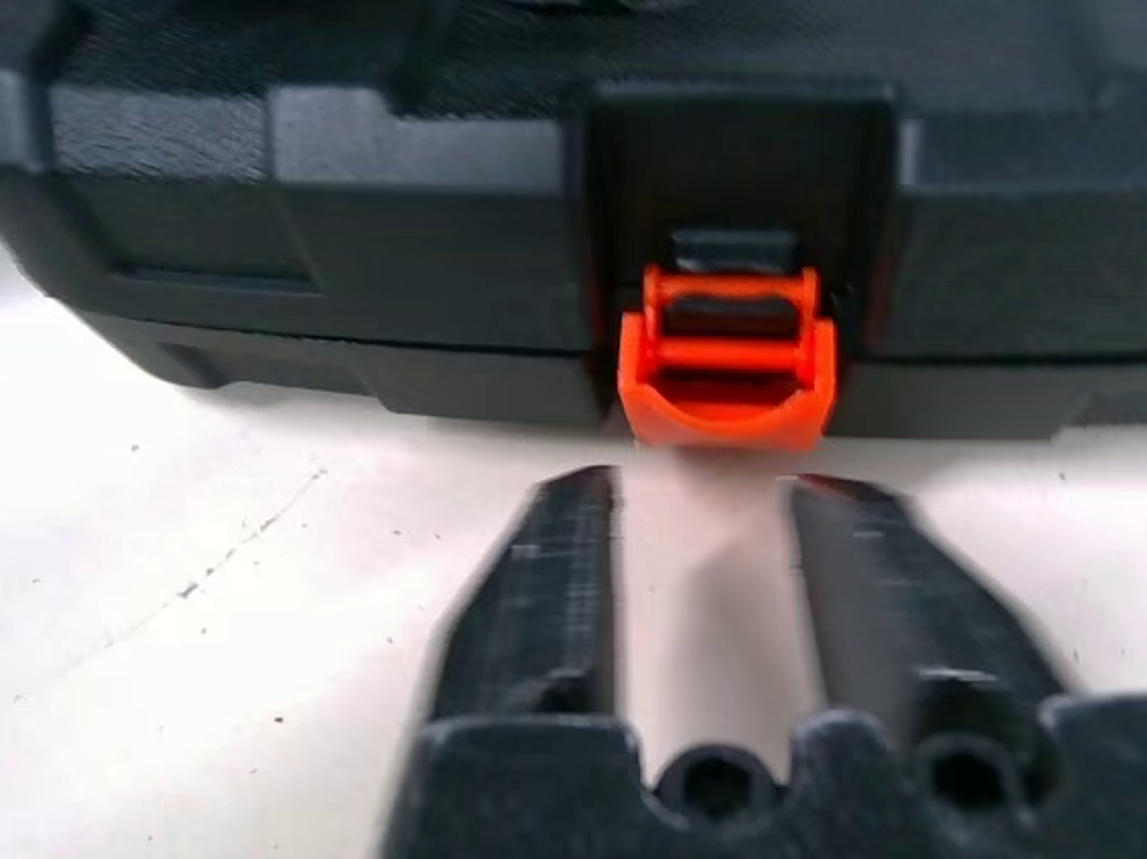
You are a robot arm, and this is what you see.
The estimated width of the orange latch @ <741, 376> is 28 millimetres.
